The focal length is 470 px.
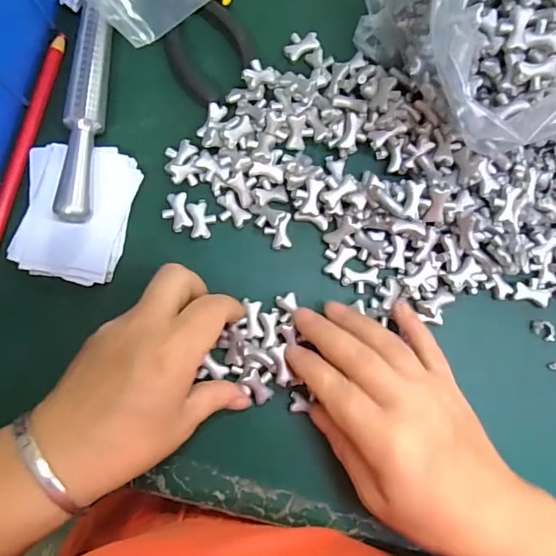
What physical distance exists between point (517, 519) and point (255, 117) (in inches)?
10.61

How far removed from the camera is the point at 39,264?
11.33 inches

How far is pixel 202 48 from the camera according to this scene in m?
0.314

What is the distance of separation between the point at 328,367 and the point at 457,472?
0.082 metres

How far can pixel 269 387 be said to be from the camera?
0.290m

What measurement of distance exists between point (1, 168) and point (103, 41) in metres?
0.102

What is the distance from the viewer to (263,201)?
0.296m

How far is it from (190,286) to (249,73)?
0.141 meters

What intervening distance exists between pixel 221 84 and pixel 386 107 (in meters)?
0.111

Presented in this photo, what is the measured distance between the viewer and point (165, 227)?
0.301 metres

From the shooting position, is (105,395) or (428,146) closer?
(105,395)

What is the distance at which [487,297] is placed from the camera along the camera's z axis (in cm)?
30.9

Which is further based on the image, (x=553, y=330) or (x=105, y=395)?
(x=553, y=330)

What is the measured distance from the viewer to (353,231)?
29.8 centimetres

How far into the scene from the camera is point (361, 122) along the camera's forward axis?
30.0 cm

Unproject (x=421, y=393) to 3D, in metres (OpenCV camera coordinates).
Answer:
(0.076, 0.061, 0.248)

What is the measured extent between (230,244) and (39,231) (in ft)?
0.390

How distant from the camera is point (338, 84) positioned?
0.308 meters

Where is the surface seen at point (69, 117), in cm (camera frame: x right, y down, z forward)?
(-12.6, -9.7, 28.3)

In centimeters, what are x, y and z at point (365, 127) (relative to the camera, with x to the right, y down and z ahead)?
(5.7, -9.8, 30.3)

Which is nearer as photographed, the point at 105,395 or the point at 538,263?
the point at 105,395
